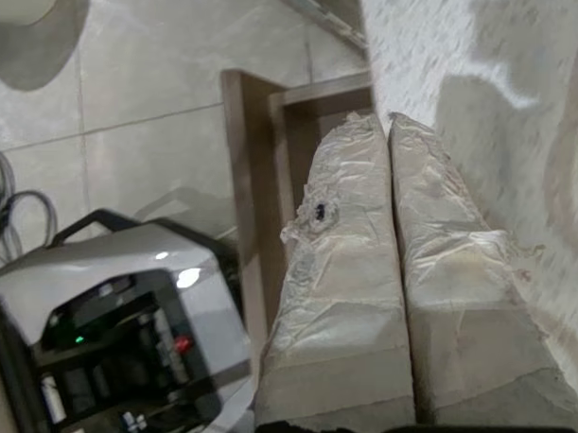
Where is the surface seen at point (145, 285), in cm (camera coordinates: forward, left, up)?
(111.1, 25.2, -12.1)

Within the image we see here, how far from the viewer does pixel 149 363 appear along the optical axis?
1.09 metres

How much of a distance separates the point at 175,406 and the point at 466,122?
2.976ft

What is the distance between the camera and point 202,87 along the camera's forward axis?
4.452 feet

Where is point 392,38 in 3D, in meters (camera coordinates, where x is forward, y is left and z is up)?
(0.311, -0.054, 0.093)

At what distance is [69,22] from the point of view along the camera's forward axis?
154.9 centimetres

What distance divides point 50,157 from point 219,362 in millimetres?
808

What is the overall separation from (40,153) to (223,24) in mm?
607

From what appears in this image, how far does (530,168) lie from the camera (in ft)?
0.92

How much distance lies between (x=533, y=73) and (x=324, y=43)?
0.97 metres

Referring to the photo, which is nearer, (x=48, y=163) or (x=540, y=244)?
(x=540, y=244)

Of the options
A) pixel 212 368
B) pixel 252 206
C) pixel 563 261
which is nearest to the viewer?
pixel 563 261

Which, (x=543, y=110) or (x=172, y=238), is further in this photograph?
(x=172, y=238)

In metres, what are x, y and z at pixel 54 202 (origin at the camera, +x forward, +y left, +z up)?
(1.561, 0.579, 0.037)

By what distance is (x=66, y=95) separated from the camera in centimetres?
154.6

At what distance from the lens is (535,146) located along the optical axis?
0.28 metres

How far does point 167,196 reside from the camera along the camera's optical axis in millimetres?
1404

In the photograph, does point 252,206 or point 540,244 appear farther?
point 252,206

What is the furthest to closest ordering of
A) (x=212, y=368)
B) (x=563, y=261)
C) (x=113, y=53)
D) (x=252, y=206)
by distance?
(x=113, y=53)
(x=212, y=368)
(x=252, y=206)
(x=563, y=261)

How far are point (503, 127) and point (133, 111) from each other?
1.27 meters

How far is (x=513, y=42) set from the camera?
0.28m

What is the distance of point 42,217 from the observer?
157.8 centimetres

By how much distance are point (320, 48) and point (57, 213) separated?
0.79 m
